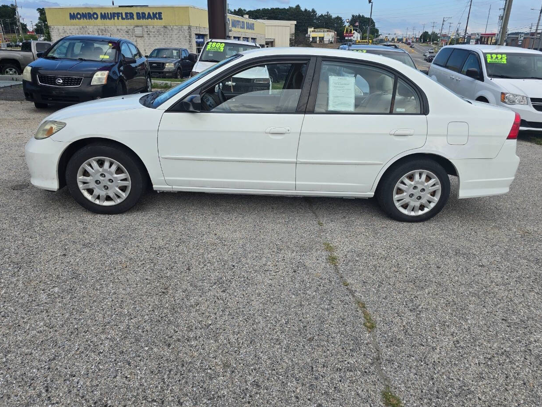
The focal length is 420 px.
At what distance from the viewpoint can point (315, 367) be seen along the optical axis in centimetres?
242

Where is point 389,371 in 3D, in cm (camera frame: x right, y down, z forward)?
(68, 96, 242)

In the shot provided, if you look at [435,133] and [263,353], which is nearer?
[263,353]

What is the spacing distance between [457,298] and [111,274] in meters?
2.64

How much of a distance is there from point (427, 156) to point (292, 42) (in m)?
79.3

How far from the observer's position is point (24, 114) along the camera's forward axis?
32.0 ft

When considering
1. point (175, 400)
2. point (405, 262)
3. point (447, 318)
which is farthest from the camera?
point (405, 262)

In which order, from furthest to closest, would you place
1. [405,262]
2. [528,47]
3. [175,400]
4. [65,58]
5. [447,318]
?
[528,47] → [65,58] → [405,262] → [447,318] → [175,400]

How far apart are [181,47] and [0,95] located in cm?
2911

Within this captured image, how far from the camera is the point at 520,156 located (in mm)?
7772

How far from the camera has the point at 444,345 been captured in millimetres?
2624

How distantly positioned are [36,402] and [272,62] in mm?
3320

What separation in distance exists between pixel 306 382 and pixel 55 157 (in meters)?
3.29

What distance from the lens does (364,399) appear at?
2.22m

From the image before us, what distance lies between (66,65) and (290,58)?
6982 mm

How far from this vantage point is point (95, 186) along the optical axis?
4233mm

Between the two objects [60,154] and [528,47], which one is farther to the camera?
[528,47]

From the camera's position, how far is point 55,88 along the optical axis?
29.4 ft

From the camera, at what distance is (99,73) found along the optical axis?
9.05 metres

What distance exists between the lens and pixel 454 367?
2.45 meters

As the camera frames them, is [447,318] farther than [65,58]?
No

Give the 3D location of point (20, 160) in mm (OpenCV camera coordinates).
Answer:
(-3611, -615, 6086)

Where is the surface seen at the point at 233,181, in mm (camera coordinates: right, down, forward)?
(-372, -224, 4221)
